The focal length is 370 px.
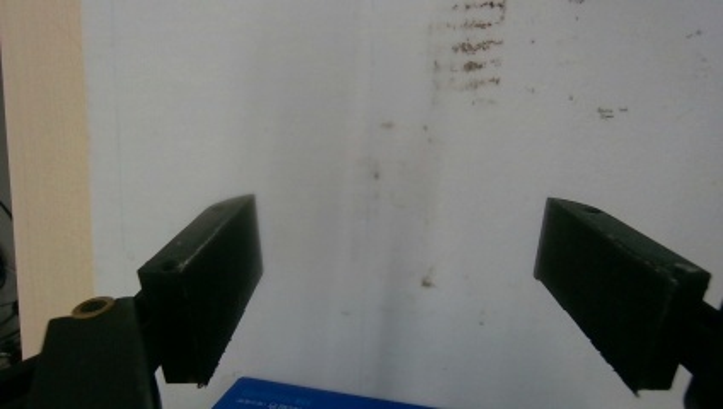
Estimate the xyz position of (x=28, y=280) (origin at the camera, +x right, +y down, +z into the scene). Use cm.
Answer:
(-25.8, 6.0, 28.5)

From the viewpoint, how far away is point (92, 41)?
0.823 feet

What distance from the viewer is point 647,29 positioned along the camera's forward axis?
20.0cm

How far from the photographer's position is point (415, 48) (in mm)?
218

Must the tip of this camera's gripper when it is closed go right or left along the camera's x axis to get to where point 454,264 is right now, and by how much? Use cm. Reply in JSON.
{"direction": "right", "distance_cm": 4.8}

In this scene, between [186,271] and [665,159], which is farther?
[665,159]

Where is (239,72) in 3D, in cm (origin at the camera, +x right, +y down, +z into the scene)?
(-7.7, -8.5, 23.6)

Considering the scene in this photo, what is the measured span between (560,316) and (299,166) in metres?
0.19

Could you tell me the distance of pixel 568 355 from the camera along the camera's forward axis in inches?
8.85

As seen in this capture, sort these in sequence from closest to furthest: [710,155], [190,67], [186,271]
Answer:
1. [186,271]
2. [710,155]
3. [190,67]

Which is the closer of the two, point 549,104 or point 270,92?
point 549,104

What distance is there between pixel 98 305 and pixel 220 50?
0.689 feet

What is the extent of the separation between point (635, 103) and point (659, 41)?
3.4cm

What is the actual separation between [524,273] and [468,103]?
0.355 feet

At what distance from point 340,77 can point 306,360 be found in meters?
0.19

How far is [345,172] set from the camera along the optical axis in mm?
232

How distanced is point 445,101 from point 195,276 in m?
0.18

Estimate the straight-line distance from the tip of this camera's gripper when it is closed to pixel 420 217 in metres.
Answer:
0.12

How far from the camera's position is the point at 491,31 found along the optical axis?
0.693 feet

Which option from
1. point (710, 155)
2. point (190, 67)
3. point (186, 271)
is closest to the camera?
point (186, 271)

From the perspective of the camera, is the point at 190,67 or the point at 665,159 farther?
the point at 190,67

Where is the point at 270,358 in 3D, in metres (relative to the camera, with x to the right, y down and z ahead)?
(-0.062, 0.108, 0.255)

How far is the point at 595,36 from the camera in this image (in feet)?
0.67

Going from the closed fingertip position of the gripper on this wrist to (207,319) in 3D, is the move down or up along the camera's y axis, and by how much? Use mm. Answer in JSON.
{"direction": "down", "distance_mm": 17}

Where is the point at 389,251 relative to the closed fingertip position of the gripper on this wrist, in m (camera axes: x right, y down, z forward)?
(0.008, 0.023, 0.121)

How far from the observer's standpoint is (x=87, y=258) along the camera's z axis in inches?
10.73

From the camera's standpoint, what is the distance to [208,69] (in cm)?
23.9
